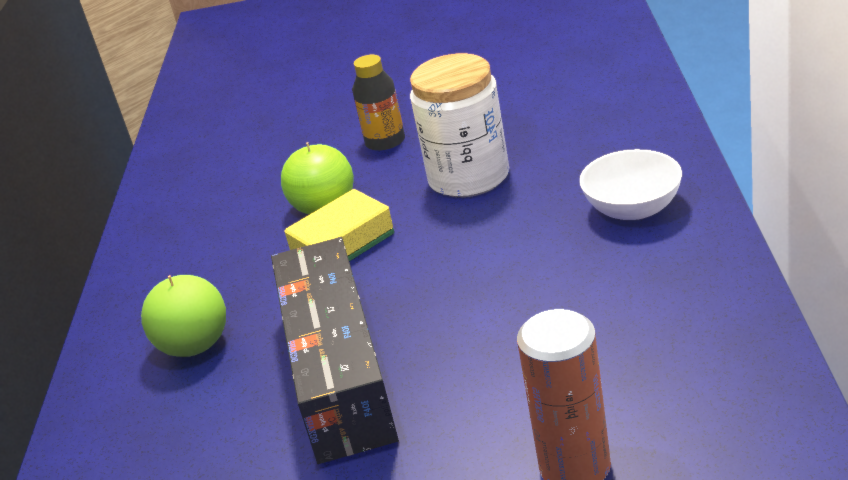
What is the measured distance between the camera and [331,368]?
2.932 feet

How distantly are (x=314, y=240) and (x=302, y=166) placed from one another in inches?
3.80

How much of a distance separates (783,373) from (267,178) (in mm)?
628

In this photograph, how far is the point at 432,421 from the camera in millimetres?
922

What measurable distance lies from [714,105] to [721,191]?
2.09 m

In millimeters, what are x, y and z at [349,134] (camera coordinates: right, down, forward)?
(-87, -123, 1342)

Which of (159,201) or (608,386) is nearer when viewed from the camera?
(608,386)

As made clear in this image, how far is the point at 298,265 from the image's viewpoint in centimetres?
101.8

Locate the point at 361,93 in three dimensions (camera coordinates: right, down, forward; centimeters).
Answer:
(-6.9, -16.1, 126.2)

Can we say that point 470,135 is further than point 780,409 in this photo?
Yes

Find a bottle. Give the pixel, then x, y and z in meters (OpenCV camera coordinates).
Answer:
(377,104), at (-0.051, -0.149, 1.265)

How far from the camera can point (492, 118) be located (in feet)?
3.76

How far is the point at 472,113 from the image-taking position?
1.13m

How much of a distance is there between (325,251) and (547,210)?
241 millimetres

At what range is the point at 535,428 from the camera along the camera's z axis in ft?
2.67

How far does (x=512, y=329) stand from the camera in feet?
3.28

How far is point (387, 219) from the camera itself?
1141mm

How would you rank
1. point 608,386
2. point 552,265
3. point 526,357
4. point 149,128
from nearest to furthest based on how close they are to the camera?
point 526,357, point 608,386, point 552,265, point 149,128

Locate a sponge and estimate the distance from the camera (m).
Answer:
(346, 221), 1.127 m
